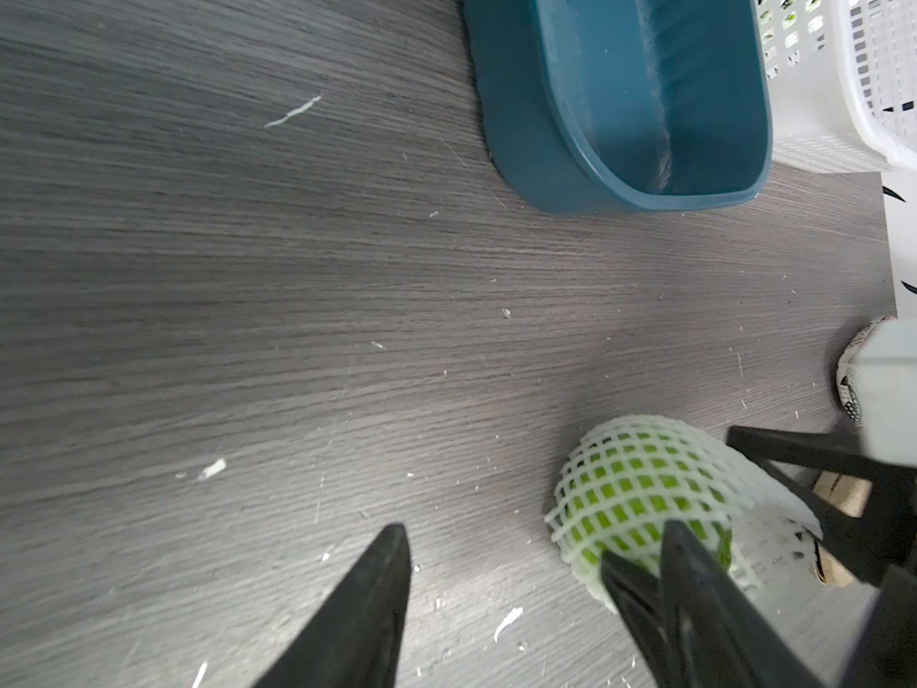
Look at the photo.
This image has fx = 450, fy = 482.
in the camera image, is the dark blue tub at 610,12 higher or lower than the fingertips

higher

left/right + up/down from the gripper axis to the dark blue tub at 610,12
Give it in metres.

right by 0.051 metres; up by 0.108 metres

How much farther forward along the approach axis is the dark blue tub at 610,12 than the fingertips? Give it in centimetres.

25.2 centimetres

